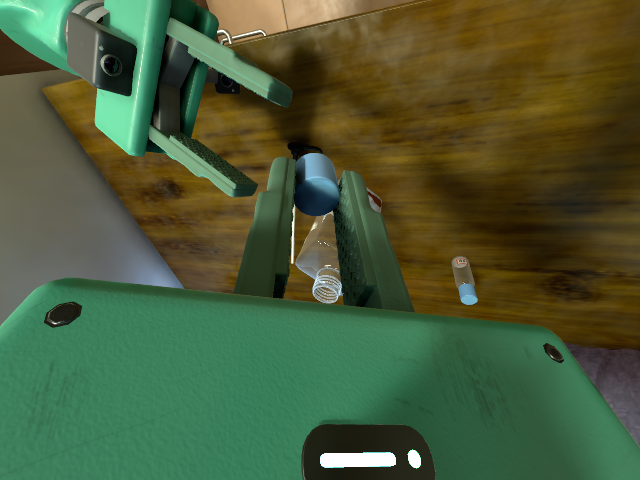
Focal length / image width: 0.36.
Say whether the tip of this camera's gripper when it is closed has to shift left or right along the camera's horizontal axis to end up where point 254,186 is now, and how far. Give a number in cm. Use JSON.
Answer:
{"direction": "left", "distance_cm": 4.3}

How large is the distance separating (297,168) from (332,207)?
1.04 inches

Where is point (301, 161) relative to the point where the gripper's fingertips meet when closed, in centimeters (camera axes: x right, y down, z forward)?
(-0.7, 0.0, -1.4)

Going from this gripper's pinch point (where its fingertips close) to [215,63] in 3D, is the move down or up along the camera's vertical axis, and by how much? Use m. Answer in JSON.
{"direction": "up", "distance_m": 0.066}

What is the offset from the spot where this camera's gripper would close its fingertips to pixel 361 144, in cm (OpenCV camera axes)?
(6.4, -10.2, 23.3)

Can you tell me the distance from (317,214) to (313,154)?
0.03 m

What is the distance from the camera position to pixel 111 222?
0.57 meters

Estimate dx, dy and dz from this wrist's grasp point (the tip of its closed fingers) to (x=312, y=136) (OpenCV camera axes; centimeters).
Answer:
(-0.9, -11.9, 24.3)

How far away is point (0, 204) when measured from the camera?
1.352 ft

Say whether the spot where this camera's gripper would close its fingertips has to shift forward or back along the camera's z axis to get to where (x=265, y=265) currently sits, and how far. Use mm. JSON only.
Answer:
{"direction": "back", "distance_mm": 71}

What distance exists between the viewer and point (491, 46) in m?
0.28

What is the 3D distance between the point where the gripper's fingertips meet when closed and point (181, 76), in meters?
0.14

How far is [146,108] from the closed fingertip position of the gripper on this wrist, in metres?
0.14

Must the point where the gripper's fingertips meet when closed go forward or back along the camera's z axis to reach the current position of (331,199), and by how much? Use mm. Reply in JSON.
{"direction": "back", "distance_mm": 19}

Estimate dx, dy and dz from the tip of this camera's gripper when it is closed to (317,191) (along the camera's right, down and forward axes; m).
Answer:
(0.002, 0.017, -0.023)

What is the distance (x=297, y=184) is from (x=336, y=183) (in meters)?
0.02

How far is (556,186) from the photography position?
13.53 inches

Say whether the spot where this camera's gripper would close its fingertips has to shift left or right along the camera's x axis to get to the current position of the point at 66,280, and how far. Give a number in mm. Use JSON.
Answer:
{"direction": "left", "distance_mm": 41}

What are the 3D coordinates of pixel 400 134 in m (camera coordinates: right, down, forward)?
(0.112, -0.147, 0.352)

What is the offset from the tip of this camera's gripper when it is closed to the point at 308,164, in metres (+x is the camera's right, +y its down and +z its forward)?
(-0.003, 0.003, -0.019)
